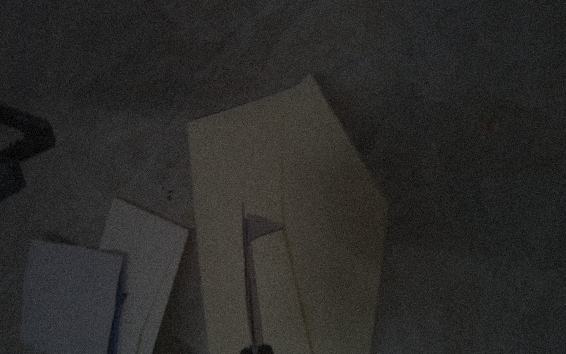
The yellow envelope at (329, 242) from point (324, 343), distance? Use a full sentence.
From the yellow envelope at (329, 242) to point (324, 343) it is 6.9 cm.
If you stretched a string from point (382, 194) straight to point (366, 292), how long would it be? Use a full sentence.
From point (382, 194) to point (366, 292) it is 6.6 cm.
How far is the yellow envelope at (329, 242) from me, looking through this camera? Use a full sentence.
Measured from the camera, the yellow envelope at (329, 242) is 20.7 cm away.
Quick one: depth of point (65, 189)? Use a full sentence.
The depth of point (65, 189) is 32.1 cm.
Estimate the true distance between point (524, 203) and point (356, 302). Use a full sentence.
Going straight from point (524, 203) to point (356, 302) covers 11.6 cm.
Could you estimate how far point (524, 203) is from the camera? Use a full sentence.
From where the picture was taken, point (524, 203) is about 18.3 cm away.
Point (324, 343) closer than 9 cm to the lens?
no
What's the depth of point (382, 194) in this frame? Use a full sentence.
The scene depth at point (382, 194) is 20.5 cm.
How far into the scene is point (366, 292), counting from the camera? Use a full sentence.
The scene depth at point (366, 292) is 19.3 cm.
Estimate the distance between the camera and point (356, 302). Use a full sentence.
The depth of point (356, 302) is 19.3 cm.
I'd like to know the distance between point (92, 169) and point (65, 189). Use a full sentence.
A string stretched from point (92, 169) to point (65, 189) would measure 5.4 cm.
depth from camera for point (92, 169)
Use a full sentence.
Looking through the camera, point (92, 169) is about 31.1 cm away.
